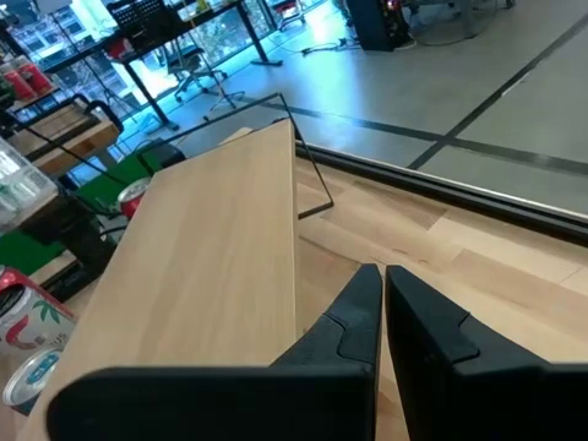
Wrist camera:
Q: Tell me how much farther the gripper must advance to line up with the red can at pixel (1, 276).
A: About 22.1 cm
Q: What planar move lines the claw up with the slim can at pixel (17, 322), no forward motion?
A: Left: 29.4 cm; down: 14.7 cm
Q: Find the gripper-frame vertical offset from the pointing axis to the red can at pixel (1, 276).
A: Down: 12.3 cm
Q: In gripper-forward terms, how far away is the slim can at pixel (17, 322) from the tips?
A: About 18.5 cm
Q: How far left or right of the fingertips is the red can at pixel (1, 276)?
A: Left: 33.0 cm
